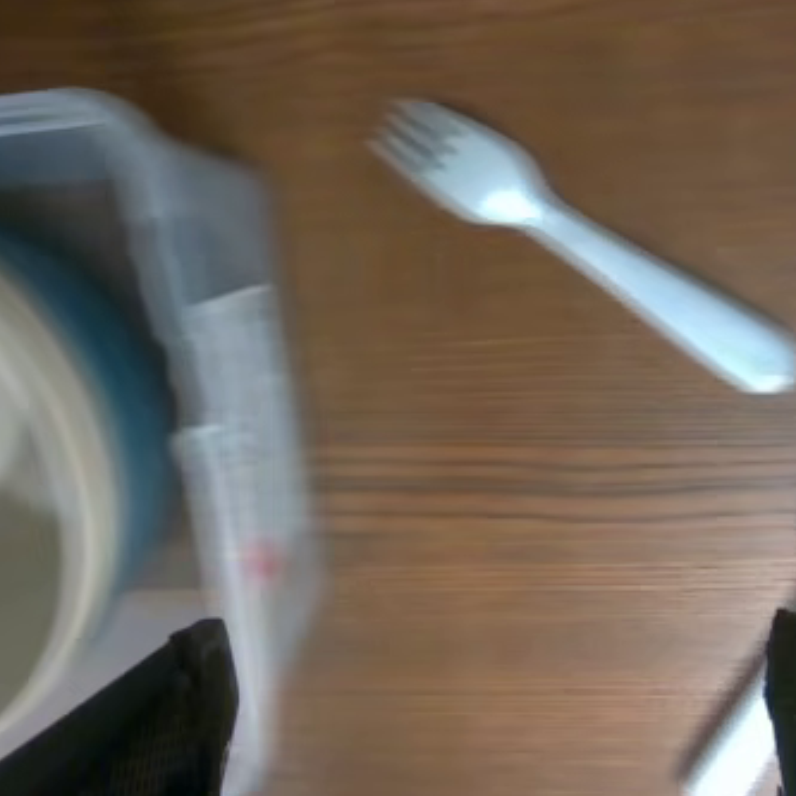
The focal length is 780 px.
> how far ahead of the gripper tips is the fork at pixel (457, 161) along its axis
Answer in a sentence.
Moving straight along its axis, the tool tip reaches the level of the fork at pixel (457, 161) after 7.4 inches.
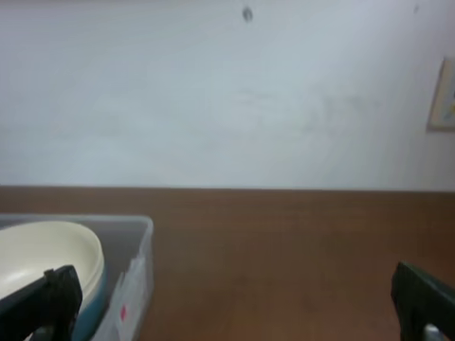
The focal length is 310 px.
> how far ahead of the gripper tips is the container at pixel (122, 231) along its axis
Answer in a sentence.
Moving straight along its axis, the tool tip reaches the level of the container at pixel (122, 231) after 9.4 inches.
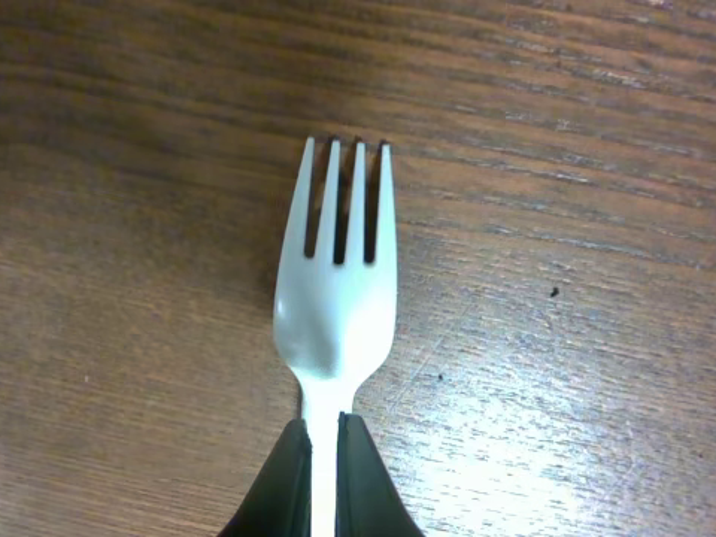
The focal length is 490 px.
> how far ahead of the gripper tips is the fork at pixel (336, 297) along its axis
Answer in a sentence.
Moving straight along its axis, the tool tip reaches the level of the fork at pixel (336, 297) after 0.7 inches.
